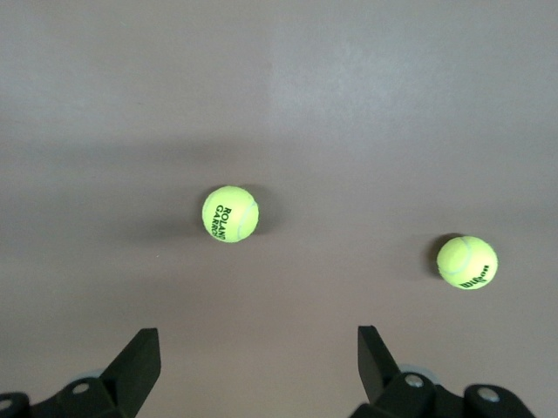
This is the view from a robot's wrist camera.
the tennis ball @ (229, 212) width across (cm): 6.5
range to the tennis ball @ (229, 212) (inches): 15.2
